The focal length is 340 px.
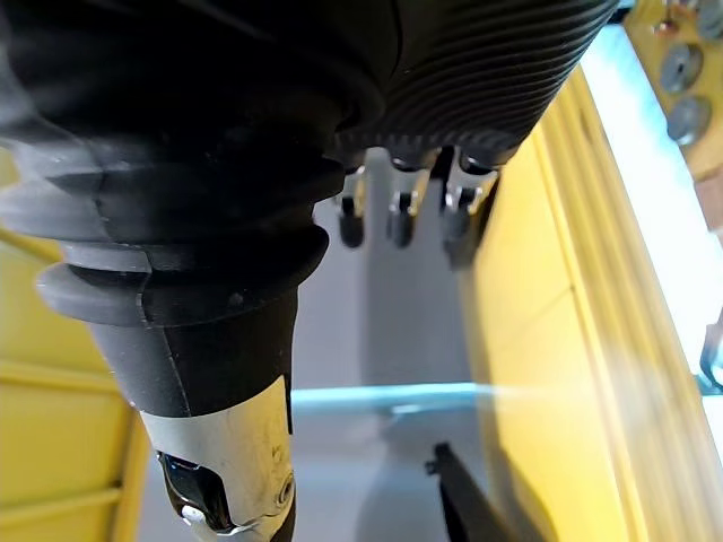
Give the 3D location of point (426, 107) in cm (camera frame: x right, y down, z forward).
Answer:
(1.9, -4.5, 8.7)

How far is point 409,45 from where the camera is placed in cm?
6.6

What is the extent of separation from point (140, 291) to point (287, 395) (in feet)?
0.183

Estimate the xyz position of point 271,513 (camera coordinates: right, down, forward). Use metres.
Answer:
(-0.024, 0.070, 0.104)

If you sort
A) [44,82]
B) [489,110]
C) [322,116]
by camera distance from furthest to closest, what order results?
1. [489,110]
2. [322,116]
3. [44,82]

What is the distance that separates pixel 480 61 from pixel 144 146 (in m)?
0.070

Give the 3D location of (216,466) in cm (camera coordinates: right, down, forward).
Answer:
(-3.6, 4.8, 9.0)

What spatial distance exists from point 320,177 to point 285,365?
0.162 feet

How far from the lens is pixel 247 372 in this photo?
0.268 ft

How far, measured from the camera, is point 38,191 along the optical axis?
0.053m

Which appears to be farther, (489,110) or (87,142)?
(489,110)

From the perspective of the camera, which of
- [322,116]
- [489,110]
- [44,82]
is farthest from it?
[489,110]

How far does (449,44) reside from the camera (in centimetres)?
6.8

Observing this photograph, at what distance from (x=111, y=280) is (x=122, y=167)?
0.021 meters

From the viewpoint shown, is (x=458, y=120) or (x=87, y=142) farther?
(x=458, y=120)

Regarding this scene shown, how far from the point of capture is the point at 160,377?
0.247 feet

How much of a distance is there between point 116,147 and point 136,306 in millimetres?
26

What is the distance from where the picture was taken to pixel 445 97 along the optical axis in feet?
0.277

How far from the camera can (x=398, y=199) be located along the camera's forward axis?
0.172 m

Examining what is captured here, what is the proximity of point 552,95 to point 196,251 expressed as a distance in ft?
0.338

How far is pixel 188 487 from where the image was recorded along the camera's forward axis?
3.52 inches

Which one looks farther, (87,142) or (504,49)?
(504,49)

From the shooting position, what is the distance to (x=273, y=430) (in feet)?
0.315
